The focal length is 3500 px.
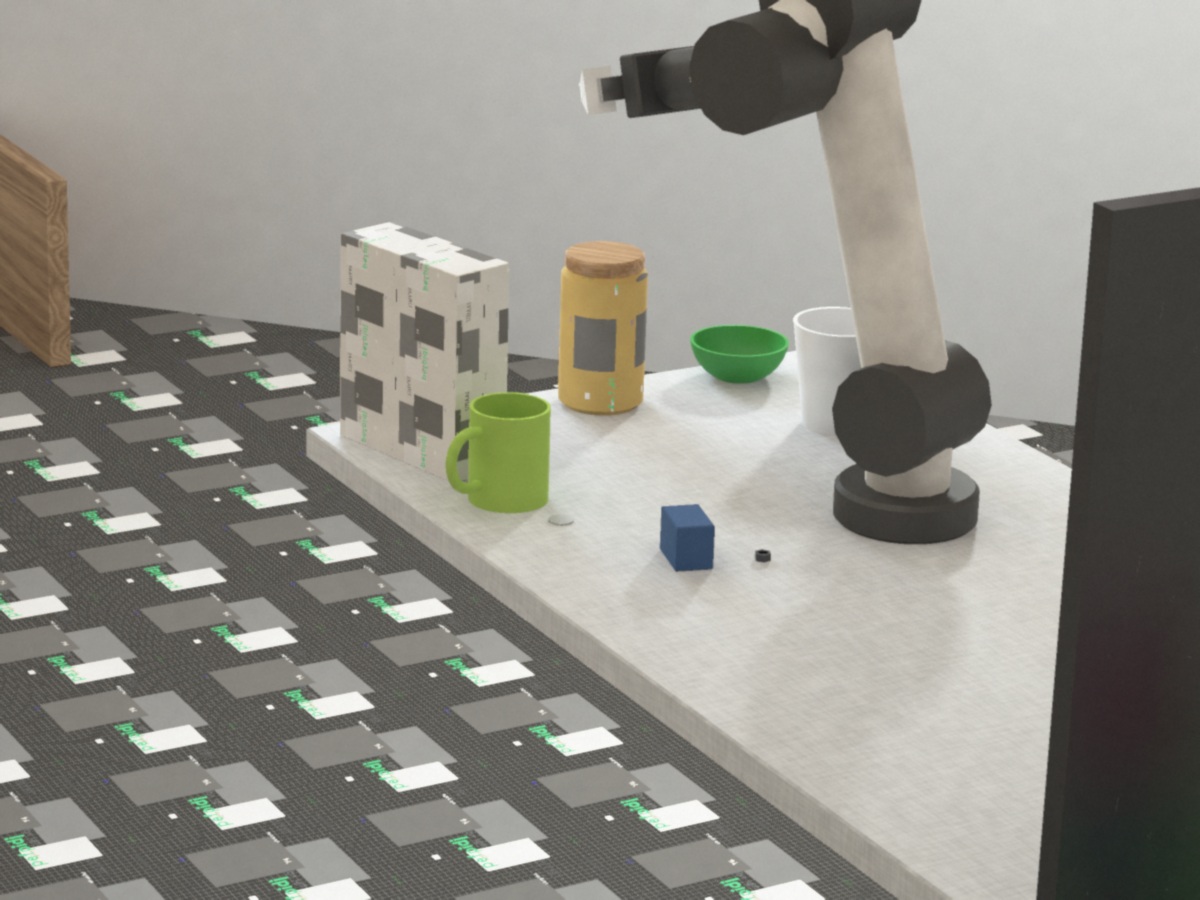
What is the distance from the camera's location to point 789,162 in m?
5.992

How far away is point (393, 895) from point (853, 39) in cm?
171.3

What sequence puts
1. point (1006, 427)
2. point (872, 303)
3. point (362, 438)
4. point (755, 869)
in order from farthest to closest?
point (1006, 427) → point (755, 869) → point (362, 438) → point (872, 303)

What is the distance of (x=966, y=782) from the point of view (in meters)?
2.582

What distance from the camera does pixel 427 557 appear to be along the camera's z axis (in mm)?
5349

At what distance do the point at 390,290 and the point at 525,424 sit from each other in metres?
0.196

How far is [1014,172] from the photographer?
19.296ft

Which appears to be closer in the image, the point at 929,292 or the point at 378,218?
the point at 929,292

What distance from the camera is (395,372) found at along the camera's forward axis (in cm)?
315.2

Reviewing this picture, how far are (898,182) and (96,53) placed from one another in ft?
11.696

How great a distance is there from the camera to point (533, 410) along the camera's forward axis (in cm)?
309.4

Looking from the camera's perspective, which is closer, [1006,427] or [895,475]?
[895,475]

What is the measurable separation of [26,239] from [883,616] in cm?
351.3

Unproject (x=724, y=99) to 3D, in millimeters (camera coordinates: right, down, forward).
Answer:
(104, -293, 2927)

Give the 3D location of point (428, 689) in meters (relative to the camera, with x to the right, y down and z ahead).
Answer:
(-0.239, 0.334, 4.892)

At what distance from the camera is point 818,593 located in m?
2.913

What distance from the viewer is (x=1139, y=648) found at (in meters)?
2.245

